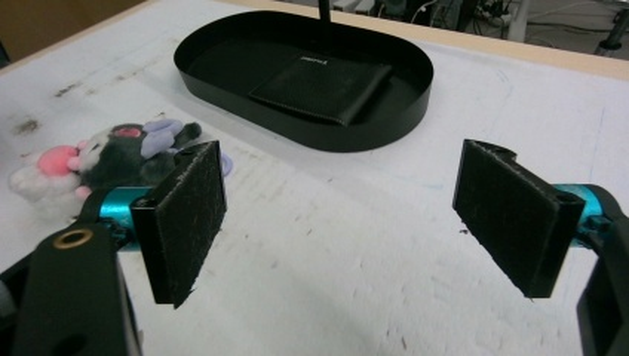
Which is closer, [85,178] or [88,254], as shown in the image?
[88,254]

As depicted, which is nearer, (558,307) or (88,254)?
(88,254)

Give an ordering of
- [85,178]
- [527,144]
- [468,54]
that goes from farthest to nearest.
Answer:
[468,54], [527,144], [85,178]

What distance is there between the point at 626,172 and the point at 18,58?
80.98 inches

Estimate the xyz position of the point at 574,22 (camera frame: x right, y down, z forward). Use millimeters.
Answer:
(1270, -754, 1560)

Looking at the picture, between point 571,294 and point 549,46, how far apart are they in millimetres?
1718

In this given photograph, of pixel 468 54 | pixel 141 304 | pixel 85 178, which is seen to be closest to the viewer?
pixel 141 304

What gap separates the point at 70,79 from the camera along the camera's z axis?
0.42m

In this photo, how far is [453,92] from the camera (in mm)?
307

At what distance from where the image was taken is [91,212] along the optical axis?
7.9 centimetres

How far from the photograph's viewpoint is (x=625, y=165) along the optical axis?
8.97 inches

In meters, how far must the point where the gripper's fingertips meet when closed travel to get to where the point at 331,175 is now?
0.14

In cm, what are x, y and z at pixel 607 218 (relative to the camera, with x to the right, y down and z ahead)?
(6.8, 1.0, 7.5)

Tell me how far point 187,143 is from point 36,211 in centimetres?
13.5

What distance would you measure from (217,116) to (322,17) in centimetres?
15.9

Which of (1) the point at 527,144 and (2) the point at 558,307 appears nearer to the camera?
(2) the point at 558,307

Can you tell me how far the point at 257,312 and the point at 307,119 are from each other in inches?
6.44

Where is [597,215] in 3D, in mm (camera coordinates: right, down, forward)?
(67, 9, 76)

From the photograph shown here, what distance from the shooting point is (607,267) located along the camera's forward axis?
0.07m

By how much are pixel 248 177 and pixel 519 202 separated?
21.3cm

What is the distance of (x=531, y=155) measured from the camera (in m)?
0.24

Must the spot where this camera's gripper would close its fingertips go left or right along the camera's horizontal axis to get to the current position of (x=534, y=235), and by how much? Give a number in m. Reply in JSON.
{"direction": "right", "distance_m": 0.043}

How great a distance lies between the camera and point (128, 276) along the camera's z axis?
0.22 meters

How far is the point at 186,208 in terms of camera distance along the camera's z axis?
0.270ft

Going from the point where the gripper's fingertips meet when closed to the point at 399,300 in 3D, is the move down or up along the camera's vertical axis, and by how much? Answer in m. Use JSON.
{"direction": "down", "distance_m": 0.064}

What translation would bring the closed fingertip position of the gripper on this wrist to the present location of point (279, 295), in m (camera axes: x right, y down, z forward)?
(-0.030, 0.065, 0.084)

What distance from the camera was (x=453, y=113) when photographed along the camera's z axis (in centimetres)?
28.7
